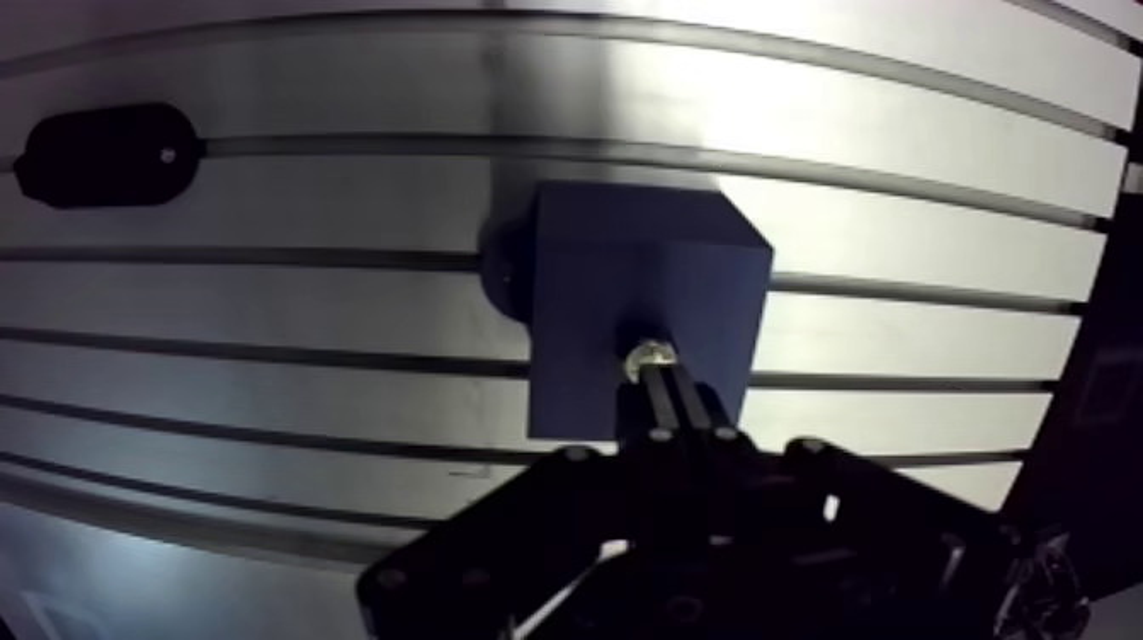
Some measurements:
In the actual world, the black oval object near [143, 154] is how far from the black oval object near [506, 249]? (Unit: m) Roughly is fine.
0.17
